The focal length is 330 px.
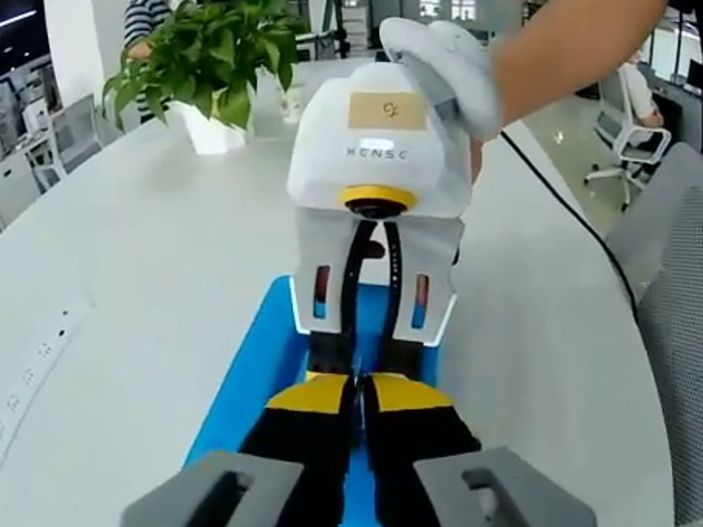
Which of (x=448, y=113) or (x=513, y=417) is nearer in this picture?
(x=448, y=113)

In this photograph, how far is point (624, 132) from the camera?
4.172 feet

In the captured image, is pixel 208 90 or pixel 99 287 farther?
pixel 208 90

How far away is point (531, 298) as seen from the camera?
268 millimetres

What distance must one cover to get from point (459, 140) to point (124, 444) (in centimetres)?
30.3

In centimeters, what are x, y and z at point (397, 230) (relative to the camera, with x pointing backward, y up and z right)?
(-15.9, 1.6, 2.2)

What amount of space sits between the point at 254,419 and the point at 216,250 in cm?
21.8

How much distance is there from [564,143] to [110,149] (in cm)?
313.8

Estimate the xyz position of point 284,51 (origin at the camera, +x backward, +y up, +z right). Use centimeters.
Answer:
(-46.6, 35.7, -11.8)

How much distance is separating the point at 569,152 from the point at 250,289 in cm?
281.4

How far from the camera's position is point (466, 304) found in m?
0.27

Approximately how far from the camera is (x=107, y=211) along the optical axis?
1.503 ft

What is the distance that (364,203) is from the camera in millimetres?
110

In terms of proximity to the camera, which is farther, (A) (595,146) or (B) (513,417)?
(A) (595,146)

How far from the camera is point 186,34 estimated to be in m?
0.40

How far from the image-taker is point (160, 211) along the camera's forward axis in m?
0.44

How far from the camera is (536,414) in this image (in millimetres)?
190

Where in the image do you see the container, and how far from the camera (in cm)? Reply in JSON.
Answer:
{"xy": [248, 365], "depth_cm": 19.9}
